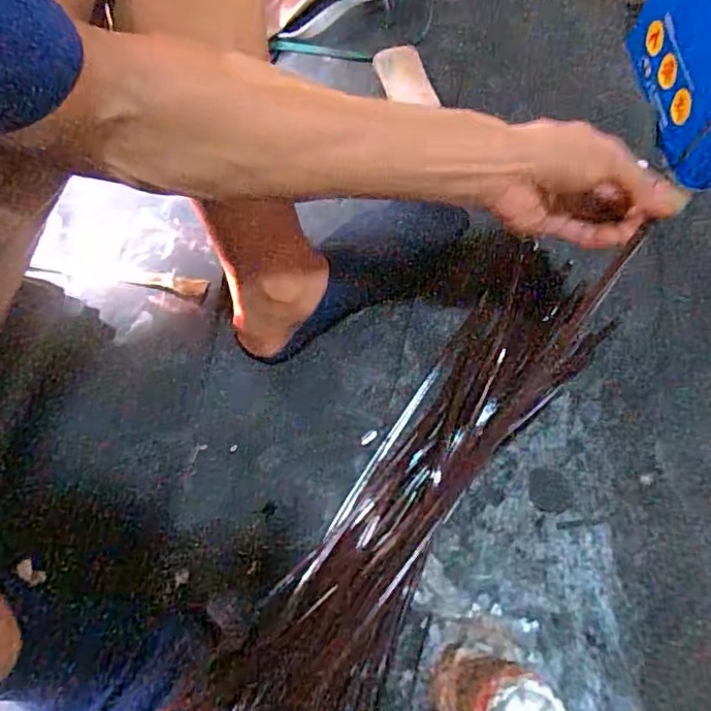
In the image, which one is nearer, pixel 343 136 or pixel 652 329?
pixel 343 136

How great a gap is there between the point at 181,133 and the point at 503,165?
0.624 feet

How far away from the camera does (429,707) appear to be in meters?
0.509

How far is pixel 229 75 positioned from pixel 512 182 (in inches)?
7.08

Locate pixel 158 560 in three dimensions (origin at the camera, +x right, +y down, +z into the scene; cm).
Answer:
(-16.9, 17.1, 55.6)

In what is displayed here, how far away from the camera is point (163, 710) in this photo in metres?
0.512

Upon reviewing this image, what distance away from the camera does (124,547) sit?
1.824 ft

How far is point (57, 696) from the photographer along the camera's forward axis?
0.510 m

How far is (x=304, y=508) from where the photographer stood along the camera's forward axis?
1.877 ft

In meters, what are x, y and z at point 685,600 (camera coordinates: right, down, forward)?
(0.268, 0.194, 0.518)

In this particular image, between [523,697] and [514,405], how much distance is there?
0.824ft

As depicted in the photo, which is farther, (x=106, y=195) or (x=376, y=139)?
(x=106, y=195)

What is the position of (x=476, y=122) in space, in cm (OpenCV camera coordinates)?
(7.4, -14.4, 35.2)

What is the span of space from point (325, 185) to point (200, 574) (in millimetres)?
371

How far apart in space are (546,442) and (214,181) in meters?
0.383

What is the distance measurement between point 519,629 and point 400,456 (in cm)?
16.5

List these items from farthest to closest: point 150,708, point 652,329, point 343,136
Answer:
point 652,329, point 150,708, point 343,136

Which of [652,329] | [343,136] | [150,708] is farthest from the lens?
[652,329]

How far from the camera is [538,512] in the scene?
0.546 meters

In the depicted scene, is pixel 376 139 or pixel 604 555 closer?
pixel 376 139

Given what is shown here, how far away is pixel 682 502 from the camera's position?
1.774 ft

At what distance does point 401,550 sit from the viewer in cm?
55.1

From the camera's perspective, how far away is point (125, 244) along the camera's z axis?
0.608 m
